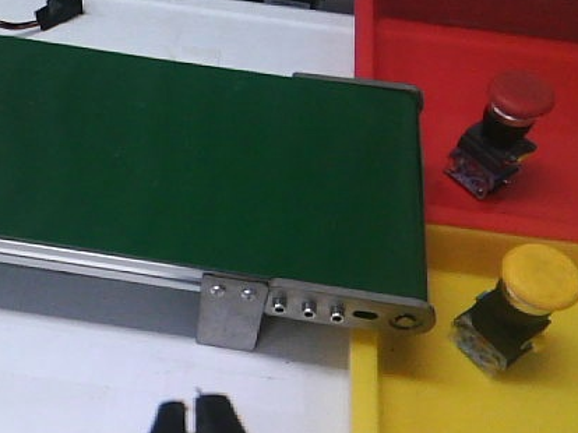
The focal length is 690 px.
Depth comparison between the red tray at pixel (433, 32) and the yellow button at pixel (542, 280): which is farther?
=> The red tray is the farther one.
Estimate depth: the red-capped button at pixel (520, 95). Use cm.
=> Roughly 40.1 cm from the viewpoint.
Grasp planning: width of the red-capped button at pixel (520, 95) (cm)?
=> It measures about 3.6 cm.
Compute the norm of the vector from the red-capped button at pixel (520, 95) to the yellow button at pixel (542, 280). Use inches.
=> I get 5.1 in.
